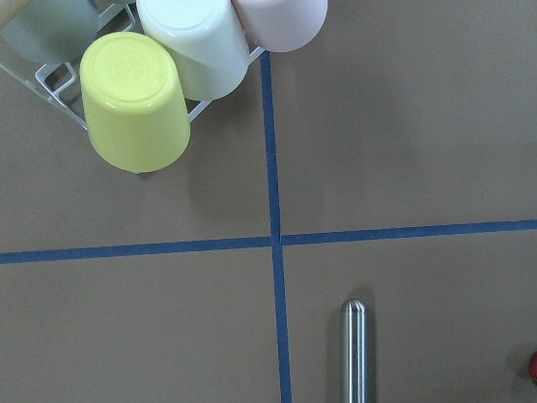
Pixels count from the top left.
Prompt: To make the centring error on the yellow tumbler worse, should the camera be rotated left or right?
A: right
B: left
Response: A: right

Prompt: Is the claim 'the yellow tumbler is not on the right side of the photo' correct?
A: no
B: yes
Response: B: yes

